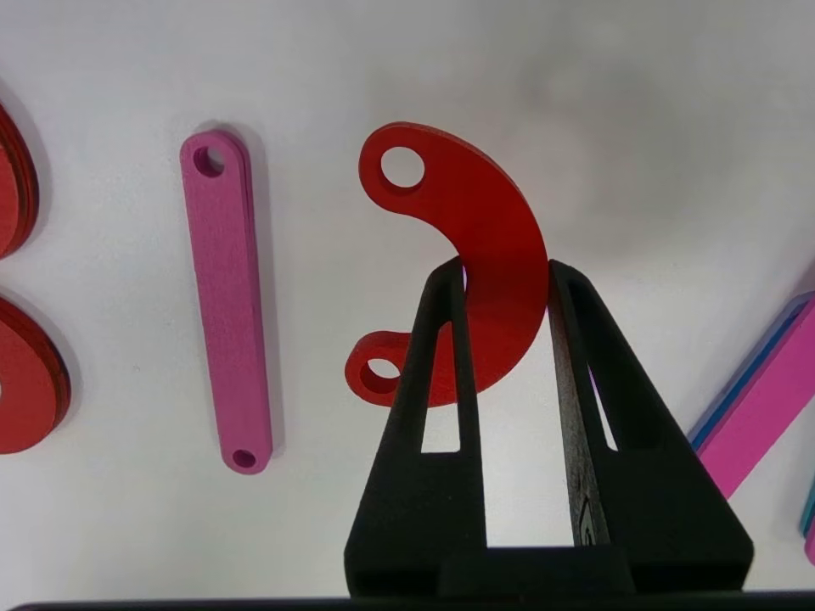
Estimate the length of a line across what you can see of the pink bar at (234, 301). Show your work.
Real size ≈ 2.0 cm
Edge pixels: (200, 306), (260, 298)
Apparent size = √((260 − 200)² + (306 − 298)²) = 61 px
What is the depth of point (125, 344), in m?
0.197
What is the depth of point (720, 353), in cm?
18.4
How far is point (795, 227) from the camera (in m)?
0.165
